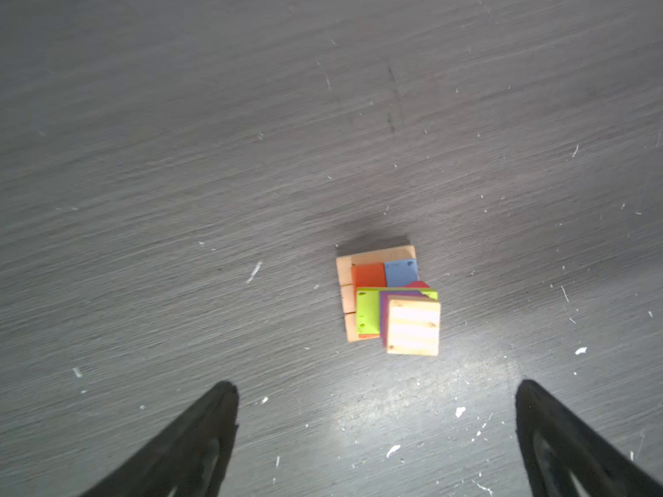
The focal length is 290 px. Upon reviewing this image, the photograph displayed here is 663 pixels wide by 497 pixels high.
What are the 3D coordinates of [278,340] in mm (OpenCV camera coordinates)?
(-49, 83, 296)

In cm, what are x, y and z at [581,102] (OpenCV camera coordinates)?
(25.6, -14.1, 25.7)

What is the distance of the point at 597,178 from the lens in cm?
25.8

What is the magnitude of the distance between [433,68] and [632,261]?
0.904ft

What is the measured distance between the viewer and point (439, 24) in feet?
0.885

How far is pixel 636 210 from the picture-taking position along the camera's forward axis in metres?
0.254

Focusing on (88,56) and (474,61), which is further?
(88,56)

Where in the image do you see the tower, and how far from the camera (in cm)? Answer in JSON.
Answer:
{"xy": [389, 300], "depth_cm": 16.8}

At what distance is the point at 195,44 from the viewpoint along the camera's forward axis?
29.5cm

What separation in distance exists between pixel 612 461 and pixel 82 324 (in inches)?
15.44

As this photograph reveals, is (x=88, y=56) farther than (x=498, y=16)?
Yes

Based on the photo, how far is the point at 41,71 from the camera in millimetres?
310

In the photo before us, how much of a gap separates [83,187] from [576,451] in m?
0.396

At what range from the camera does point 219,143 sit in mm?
296

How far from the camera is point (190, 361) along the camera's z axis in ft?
1.002

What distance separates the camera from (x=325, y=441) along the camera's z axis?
0.295m

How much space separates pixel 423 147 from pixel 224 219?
20.7cm
